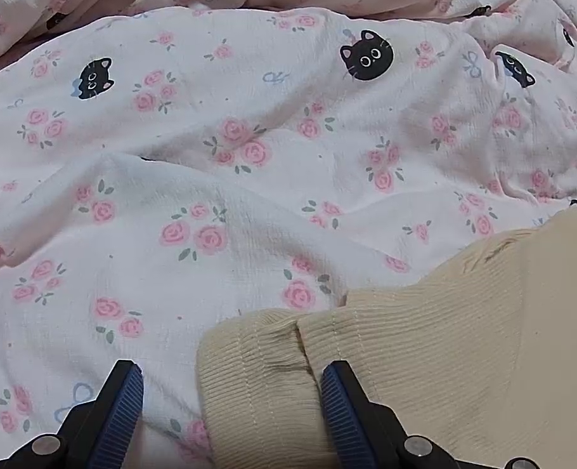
How far back from the lens is pixel column 456, row 30?
214 millimetres.
Under 100 millimetres from the camera, pixel column 312, row 79? Return a boolean.
False
i need the depth for pixel column 433, row 355
122 millimetres.
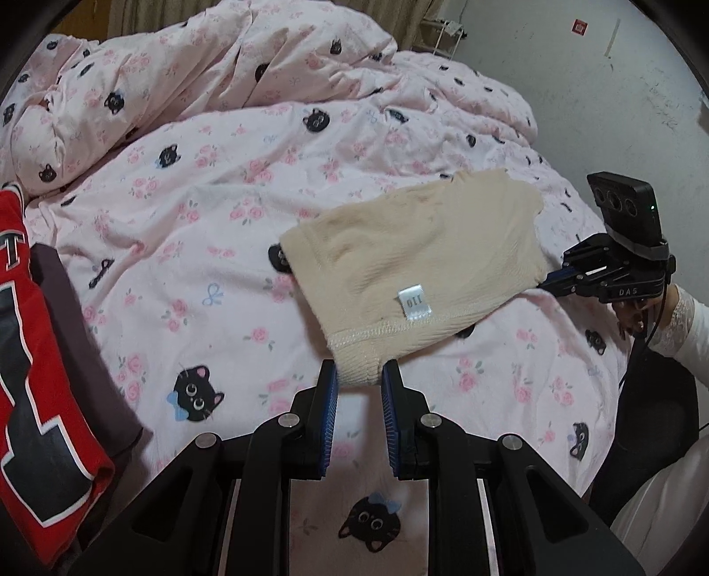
How far back from the lens is the cream ribbed garment @ column 421, row 262?
188 millimetres.
Under 400 millimetres from the camera, the pink cat-print quilt @ column 199, row 231? Return a boolean.
True
i need the depth for pixel column 469, row 198
281 millimetres.
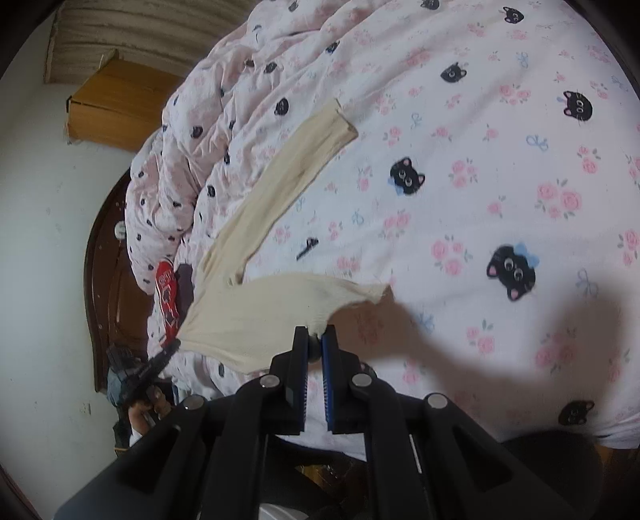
How far back from the lens is pixel column 125, row 142?
1385 millimetres.
Under 250 millimetres from the camera, pixel column 251, row 175? Return a boolean.
False
i need the depth for pixel column 282, row 129
360 millimetres.
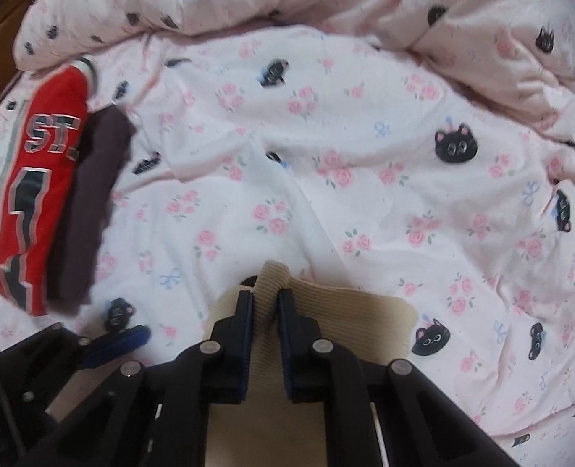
How far back from the lens is pixel column 294, row 241?
169 millimetres.
Under 60 millimetres from the camera, pixel column 435, row 158? Return a boolean.
False
i need the depth for pixel column 135, row 87
238 millimetres.
